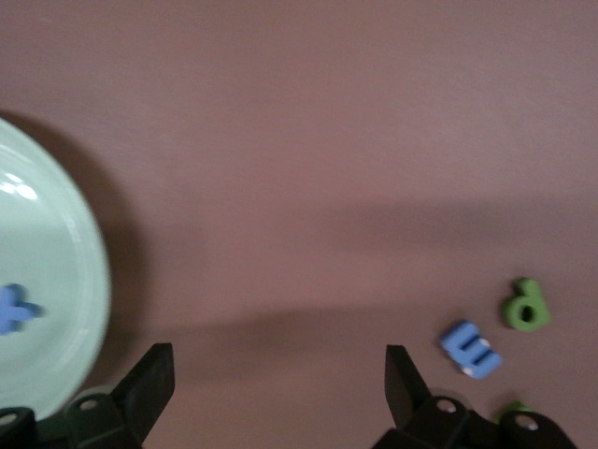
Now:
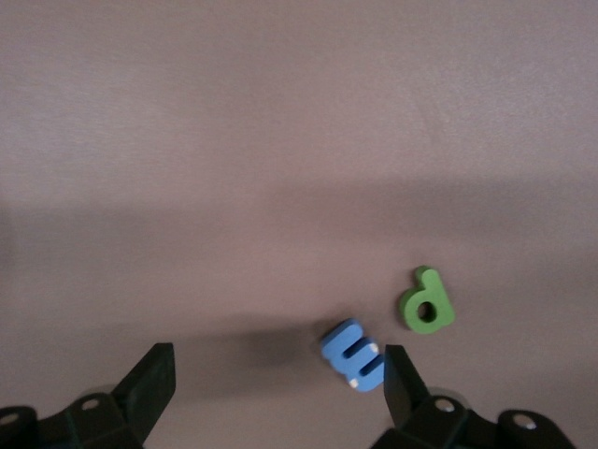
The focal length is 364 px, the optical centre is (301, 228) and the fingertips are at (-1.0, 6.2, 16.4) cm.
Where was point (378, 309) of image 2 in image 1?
[486, 311]
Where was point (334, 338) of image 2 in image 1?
[452, 333]
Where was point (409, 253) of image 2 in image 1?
[509, 265]
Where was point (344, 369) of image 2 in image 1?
[460, 359]
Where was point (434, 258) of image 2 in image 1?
[533, 270]
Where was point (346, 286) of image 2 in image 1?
[461, 292]
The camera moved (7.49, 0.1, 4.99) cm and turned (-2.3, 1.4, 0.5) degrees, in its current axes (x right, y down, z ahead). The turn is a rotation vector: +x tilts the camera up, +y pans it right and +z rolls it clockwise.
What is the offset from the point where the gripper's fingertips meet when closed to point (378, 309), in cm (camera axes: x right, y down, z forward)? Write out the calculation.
In image 1: (486, 311)
Lens distortion: small
Without the rotation = (486, 311) rotated by (2.3, -1.4, -0.5) degrees = (474, 293)
Shift in x = 474 - 378 = 96 px
Pixels from centre = 474 - 301 = 173 px
Depth = (focal length × move right - pixels from centre × move ahead) / shift = (364 × 7.49 - 173 × 4.99) / 96 = (2726.36 - 863.27) / 96 = 1863.09 / 96 = 19.4 cm
Right of the camera = (x - centre x) × depth / focal length = (378 - 301) × 19.4 / 364 = 4.1 cm
Down from the camera = (y - centre y) × depth / focal length = (309 - 228) × 19.4 / 364 = 4.3 cm
Offset = (right, down, depth) - fingertips = (4.1, 4.3, 19.4) - (-1.0, 6.2, 16.4) = (5.1, -1.9, 3.0) cm
Between the fingers? no
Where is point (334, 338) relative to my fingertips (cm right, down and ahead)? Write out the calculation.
In image 1: (452, 333)
Lens distortion: small
Without the rotation = (452, 333) rotated by (2.3, -1.4, -0.5) degrees = (441, 315)
Shift in x = 441 - 334 = 107 px
Pixels from centre = 441 - 301 = 140 px
Depth = (focal length × move right - pixels from centre × move ahead) / shift = (364 × 7.49 - 140 × 4.99) / 107 = (2726.36 - 698.6) / 107 = 2027.76 / 107 = 19.0 cm
Right of the camera = (x - centre x) × depth / focal length = (334 - 301) × 19.0 / 364 = 1.7 cm
Down from the camera = (y - centre y) × depth / focal length = (338 - 228) × 19.0 / 364 = 5.7 cm
Offset = (right, down, depth) - fingertips = (1.7, 5.7, 19.0) - (-1.0, 6.2, 16.4) = (2.7, -0.5, 2.6) cm
Between the fingers? no
